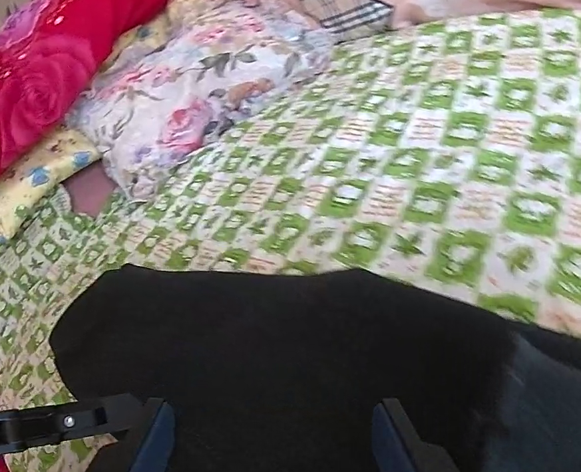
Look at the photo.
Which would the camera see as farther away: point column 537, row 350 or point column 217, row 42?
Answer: point column 217, row 42
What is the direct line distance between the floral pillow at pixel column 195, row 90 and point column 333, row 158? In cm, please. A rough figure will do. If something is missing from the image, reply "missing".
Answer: 31
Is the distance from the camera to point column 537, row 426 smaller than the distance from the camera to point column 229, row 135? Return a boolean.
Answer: True
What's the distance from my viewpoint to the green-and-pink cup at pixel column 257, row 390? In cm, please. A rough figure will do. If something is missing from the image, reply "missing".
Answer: missing
